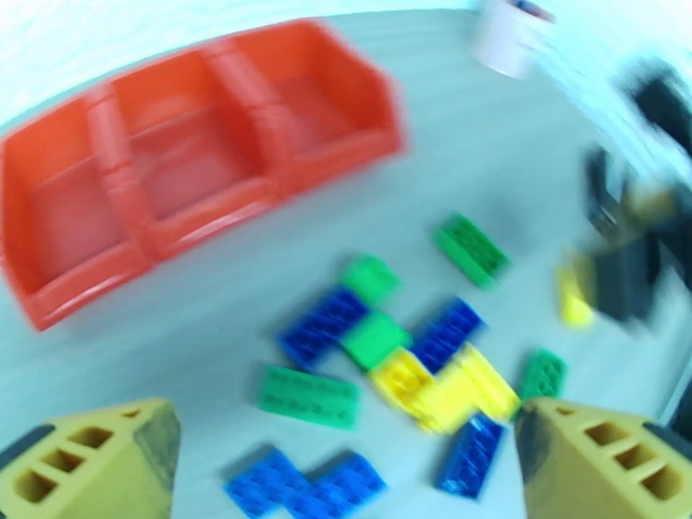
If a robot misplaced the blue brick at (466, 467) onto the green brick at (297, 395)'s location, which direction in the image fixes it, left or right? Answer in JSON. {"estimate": "right"}
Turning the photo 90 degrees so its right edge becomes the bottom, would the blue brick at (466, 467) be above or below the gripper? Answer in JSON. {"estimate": "below"}
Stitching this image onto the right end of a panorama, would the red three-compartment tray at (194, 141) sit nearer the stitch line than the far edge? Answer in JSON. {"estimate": "yes"}
